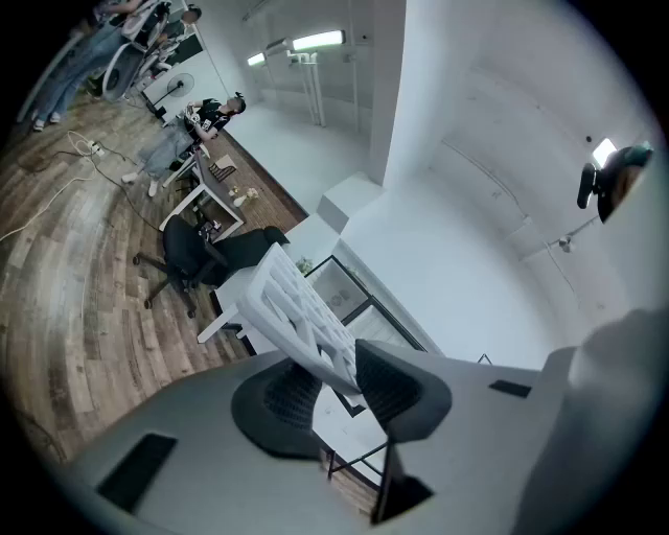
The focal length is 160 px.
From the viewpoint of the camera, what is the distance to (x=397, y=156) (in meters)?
1.213

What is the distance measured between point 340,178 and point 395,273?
1321 millimetres

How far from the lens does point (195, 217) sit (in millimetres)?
1979

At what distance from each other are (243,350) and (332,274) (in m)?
1.183

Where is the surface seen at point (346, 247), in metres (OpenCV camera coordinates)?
(0.107, -0.172, 1.502)

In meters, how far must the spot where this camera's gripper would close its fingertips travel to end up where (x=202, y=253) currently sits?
1.286

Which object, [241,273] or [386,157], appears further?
[241,273]

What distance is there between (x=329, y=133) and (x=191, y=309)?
9.848 ft

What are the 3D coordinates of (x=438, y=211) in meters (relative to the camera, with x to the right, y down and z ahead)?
(1.112, -0.578, 1.481)

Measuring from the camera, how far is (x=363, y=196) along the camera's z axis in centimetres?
141.8

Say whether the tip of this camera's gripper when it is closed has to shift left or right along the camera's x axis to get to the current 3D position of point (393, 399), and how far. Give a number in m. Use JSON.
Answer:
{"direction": "right", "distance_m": 0.023}

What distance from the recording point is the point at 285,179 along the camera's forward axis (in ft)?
6.226

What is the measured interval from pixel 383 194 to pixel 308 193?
34.16 inches

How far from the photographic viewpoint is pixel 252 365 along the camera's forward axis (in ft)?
0.228

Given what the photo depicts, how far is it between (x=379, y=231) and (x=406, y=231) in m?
0.262

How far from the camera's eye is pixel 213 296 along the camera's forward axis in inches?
54.19

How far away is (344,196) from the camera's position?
4.679ft

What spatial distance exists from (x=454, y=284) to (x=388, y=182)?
1.177 metres

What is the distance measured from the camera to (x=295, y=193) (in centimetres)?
179.6

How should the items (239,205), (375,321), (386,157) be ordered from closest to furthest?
(375,321), (386,157), (239,205)

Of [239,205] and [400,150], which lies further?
[239,205]

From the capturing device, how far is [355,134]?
209.0 centimetres

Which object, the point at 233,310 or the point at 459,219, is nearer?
the point at 233,310

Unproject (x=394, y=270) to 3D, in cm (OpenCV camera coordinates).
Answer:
(52.7, 4.6, 135.4)

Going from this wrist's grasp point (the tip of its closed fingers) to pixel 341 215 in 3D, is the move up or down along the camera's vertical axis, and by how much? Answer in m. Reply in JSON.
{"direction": "up", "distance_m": 0.499}

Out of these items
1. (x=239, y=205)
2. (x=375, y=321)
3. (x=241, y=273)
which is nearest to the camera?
(x=375, y=321)

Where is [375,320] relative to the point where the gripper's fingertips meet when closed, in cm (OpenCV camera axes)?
(19.4, 22.4, 64.3)
